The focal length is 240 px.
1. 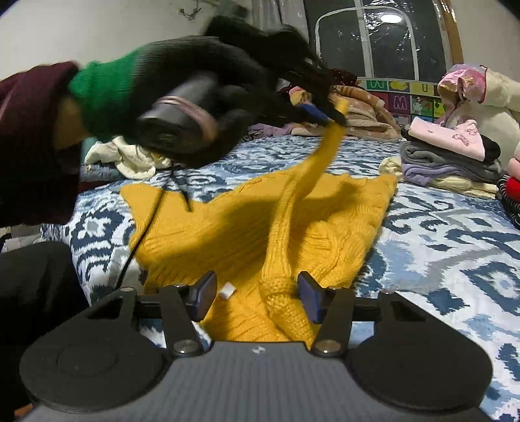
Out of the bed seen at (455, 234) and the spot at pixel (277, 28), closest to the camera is the spot at pixel (277, 28).
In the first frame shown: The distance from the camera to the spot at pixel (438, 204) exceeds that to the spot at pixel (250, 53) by 5.5 in.
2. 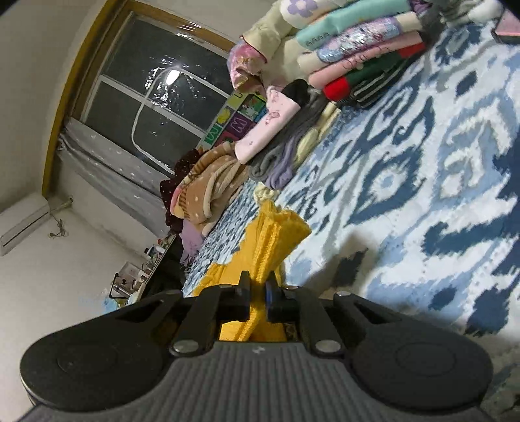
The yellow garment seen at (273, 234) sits 4.7 in from the camera.
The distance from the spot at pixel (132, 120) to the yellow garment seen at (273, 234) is 85.3 in.
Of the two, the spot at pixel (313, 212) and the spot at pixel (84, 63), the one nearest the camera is the spot at pixel (313, 212).
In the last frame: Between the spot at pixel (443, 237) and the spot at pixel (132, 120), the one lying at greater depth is the spot at pixel (132, 120).
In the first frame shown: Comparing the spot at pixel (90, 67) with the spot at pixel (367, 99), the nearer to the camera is the spot at pixel (90, 67).
